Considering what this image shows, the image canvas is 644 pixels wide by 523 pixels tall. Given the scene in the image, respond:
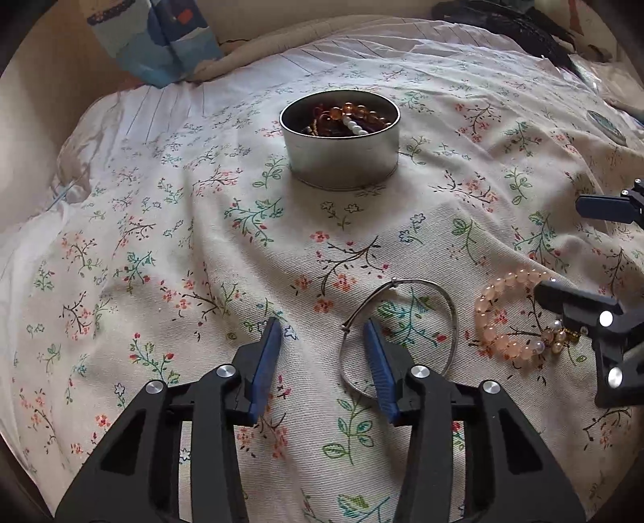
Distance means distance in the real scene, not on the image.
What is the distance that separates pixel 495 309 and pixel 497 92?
1.055 ft

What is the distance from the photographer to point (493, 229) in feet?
0.440

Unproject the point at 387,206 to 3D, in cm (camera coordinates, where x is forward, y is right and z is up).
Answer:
(16.4, 4.7, 3.9)

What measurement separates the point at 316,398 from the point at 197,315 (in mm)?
100

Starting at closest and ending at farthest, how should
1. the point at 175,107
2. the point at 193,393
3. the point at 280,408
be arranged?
1. the point at 193,393
2. the point at 280,408
3. the point at 175,107

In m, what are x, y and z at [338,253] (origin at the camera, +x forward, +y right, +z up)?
(0.148, 0.011, 0.005)

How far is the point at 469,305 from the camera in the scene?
0.113 m

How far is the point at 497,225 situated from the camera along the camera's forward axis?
0.135 meters

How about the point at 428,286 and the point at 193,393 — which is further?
the point at 428,286

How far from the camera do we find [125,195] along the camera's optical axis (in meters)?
0.290

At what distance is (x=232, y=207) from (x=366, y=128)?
0.127m

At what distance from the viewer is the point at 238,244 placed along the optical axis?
16.6 centimetres

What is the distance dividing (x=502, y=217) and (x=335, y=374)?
150 mm

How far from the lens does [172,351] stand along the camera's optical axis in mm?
139

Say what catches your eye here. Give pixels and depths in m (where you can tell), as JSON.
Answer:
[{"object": "silver bangle", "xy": [402, 334]}, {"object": "floral cloth", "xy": [201, 241], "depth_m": 0.172}, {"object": "round tin", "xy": [340, 145], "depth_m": 0.153}]

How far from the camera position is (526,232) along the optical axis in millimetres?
128

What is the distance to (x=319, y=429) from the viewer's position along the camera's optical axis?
0.088 meters

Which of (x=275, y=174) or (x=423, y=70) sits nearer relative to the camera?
(x=275, y=174)
